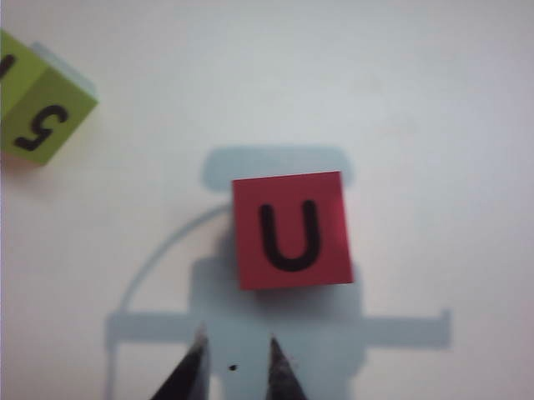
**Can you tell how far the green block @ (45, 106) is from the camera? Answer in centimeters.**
That's 20.2 cm.

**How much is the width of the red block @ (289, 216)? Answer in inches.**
Probably around 1.9 in.

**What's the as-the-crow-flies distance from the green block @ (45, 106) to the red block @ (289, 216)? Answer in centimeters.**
That's roughly 14.4 cm.

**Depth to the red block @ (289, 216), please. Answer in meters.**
0.172 m from the camera.

